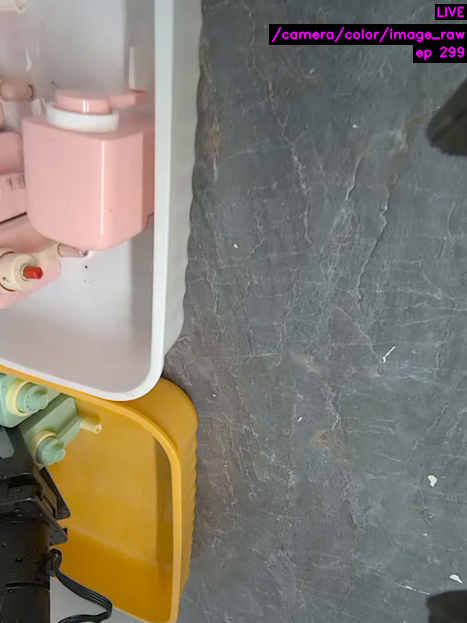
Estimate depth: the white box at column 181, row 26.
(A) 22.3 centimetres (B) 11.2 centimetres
A
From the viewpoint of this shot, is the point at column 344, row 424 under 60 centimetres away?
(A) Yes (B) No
A
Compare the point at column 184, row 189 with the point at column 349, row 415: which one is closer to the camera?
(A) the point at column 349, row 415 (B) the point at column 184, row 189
B
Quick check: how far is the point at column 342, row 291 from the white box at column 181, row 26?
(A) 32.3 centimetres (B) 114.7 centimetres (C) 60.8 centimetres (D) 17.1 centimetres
D
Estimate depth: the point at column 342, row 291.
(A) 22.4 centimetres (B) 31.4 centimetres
B
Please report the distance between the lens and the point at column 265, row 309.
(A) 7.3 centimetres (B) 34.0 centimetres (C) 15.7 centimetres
B
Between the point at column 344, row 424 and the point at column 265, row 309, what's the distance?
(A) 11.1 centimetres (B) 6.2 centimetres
A
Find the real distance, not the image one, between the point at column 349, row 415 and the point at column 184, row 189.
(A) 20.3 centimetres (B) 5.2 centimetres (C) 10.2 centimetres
A
